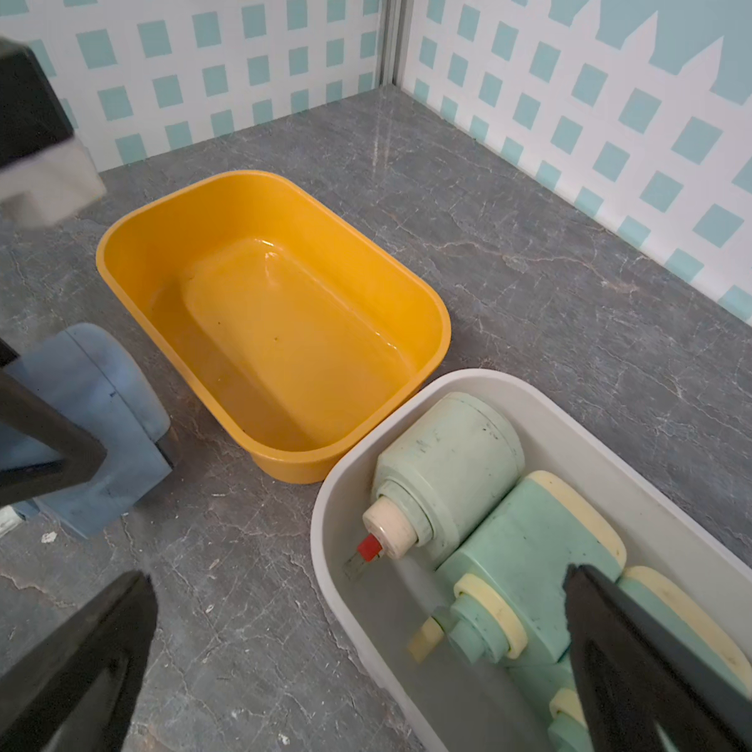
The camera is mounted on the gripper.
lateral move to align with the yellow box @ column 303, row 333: 4.5 centimeters left
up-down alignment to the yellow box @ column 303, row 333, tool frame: 4.4 centimeters down
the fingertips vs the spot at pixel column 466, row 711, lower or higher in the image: higher
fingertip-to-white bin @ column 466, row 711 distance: 17.6 centimeters
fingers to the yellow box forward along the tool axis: 25.6 centimeters
